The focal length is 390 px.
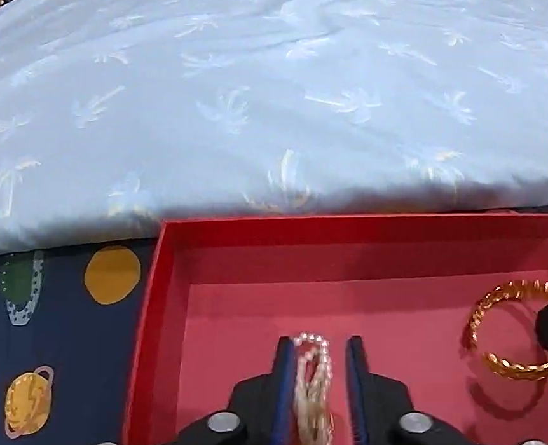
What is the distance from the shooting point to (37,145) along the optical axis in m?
0.233

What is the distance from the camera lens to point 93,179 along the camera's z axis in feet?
0.682

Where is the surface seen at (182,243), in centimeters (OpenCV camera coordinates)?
(-4.2, 0.9, 17.6)

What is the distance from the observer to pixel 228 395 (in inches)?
6.38

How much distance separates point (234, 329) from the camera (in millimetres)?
183

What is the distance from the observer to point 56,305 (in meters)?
0.198

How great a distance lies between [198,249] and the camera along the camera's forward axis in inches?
7.04

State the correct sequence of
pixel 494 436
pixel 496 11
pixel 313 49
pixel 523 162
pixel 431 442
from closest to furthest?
pixel 431 442 < pixel 494 436 < pixel 523 162 < pixel 313 49 < pixel 496 11

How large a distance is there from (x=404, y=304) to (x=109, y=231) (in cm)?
16.1

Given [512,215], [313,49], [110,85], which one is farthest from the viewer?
[313,49]

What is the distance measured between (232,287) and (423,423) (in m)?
0.137

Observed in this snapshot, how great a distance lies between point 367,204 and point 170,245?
0.331 feet

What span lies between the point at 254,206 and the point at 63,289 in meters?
0.124

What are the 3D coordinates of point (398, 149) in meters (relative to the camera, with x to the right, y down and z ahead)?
(0.071, -0.043, 0.215)

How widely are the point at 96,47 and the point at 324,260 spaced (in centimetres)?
31.2

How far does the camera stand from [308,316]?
0.185 metres

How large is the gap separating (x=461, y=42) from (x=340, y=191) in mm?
268

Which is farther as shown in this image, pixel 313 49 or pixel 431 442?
pixel 313 49

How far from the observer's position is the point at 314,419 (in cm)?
14.5

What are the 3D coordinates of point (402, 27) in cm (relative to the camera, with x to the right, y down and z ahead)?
(12.5, -20.2, 34.9)

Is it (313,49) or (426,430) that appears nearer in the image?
(426,430)

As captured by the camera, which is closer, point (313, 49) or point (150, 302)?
point (150, 302)

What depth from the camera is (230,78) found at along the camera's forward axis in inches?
10.66
